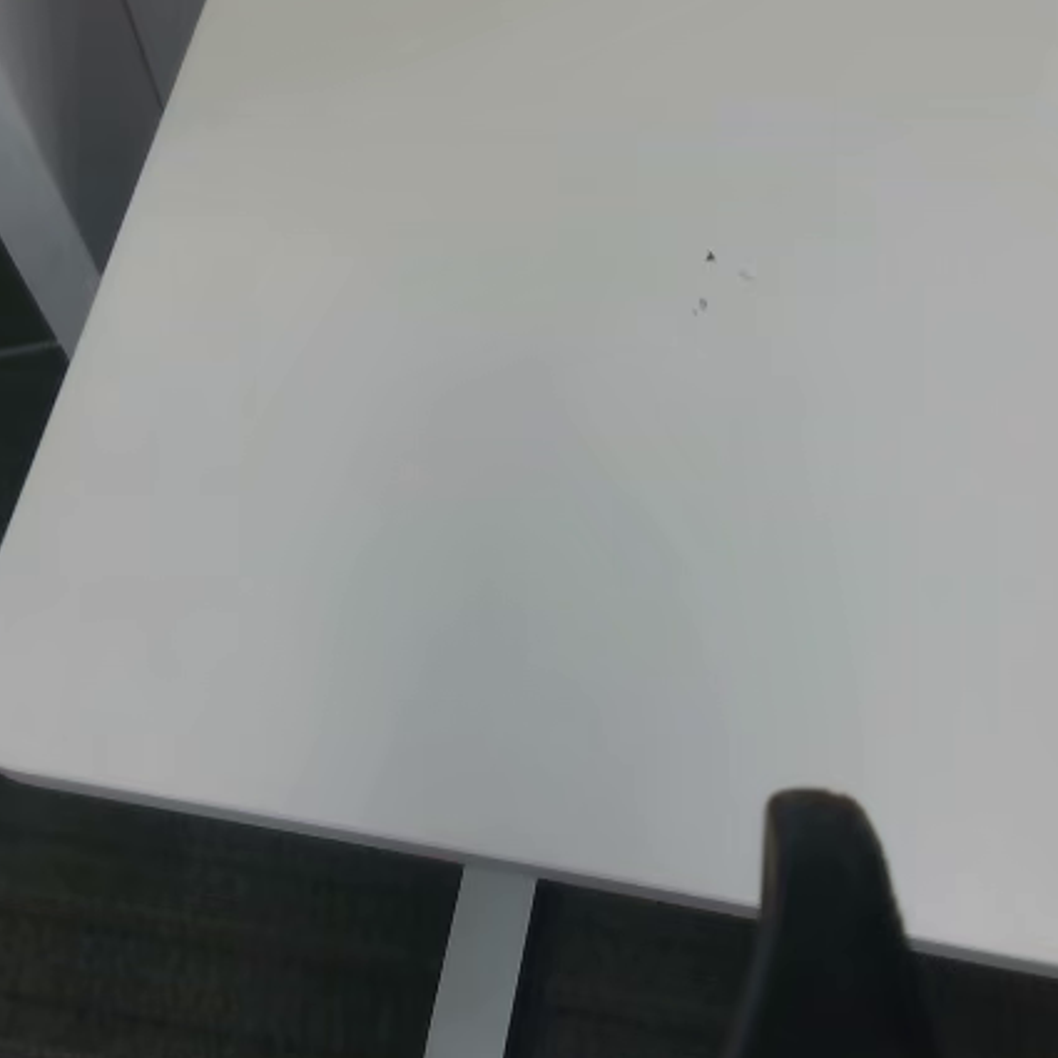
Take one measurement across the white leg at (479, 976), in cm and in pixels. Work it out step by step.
Actual size ≈ 6.8 cm
Endpoints: (443, 970), (516, 984)
Size in the image = √((516 − 443)² + (984 − 970)²) = 74 px
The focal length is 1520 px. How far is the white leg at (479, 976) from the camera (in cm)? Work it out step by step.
Depth = focal length × actual size ÷ size in the image = 1520 × 6.8 ÷ 74 = 139.7 cm
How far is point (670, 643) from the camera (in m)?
0.503
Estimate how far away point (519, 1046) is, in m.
1.370
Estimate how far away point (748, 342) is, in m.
0.549
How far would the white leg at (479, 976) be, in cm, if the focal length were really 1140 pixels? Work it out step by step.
Depth = focal length × actual size ÷ size in the image = 1140 × 6.8 ÷ 74 = 104.8 cm
